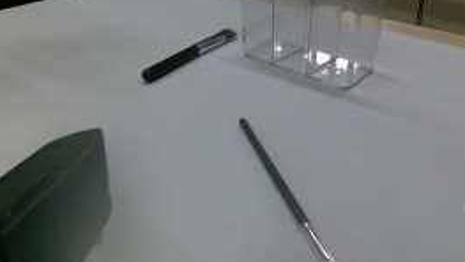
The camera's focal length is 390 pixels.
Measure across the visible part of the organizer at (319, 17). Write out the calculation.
Actual size ≈ 13.0 cm
Endpoints: (242, 6), (379, 27)
Apparent size = sqrt((379 - 242)^2 + (27 - 6)^2) = 139 px
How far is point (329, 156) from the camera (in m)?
0.26
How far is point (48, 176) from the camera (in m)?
0.07
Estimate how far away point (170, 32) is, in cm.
46.5
